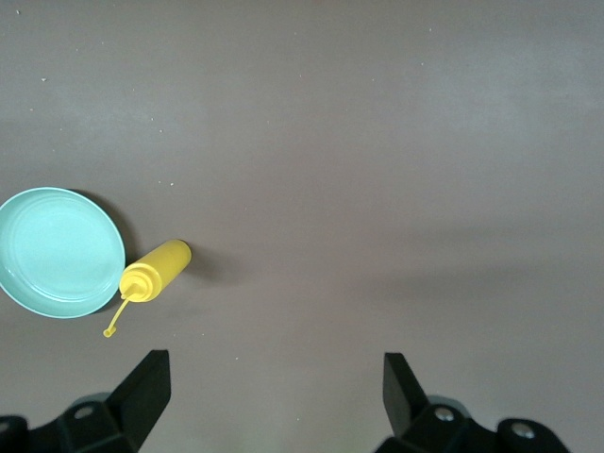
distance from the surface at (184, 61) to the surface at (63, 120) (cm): 19.4
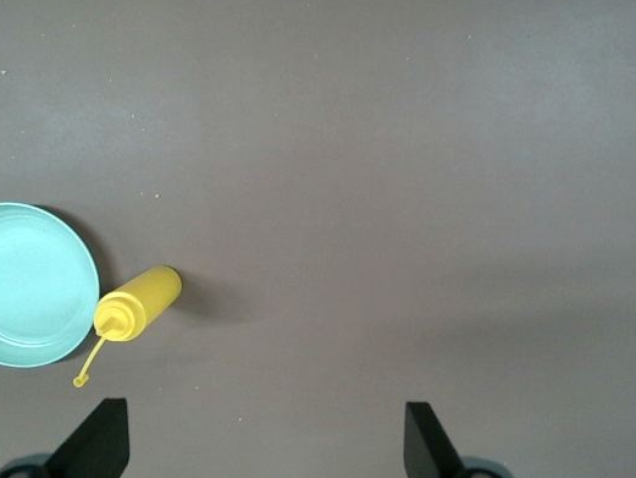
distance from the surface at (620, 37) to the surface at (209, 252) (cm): 52.1
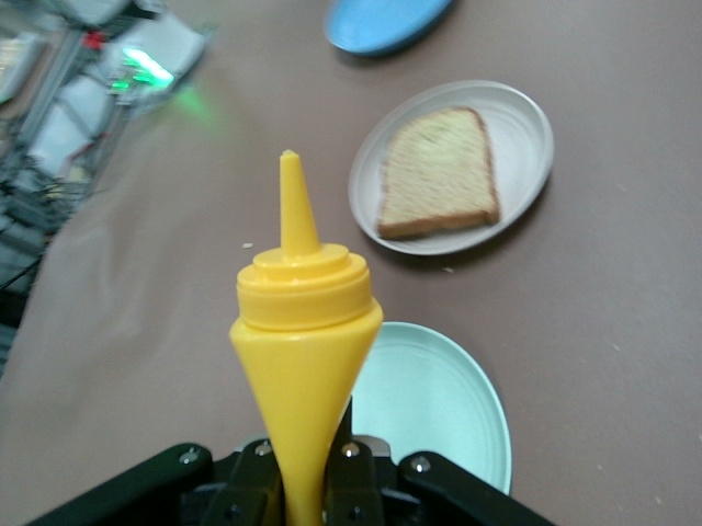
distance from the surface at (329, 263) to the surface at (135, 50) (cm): 90.6
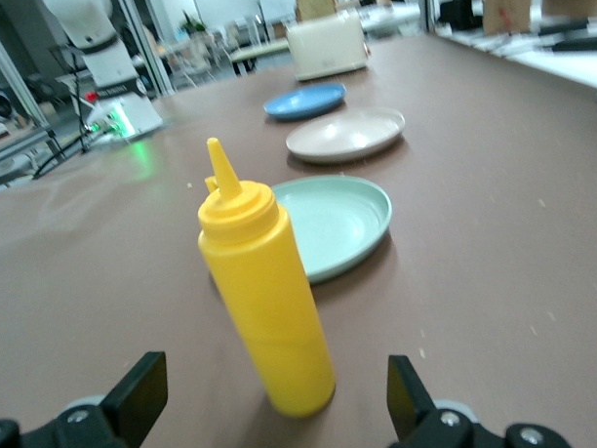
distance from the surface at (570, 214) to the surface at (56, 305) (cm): 53.7
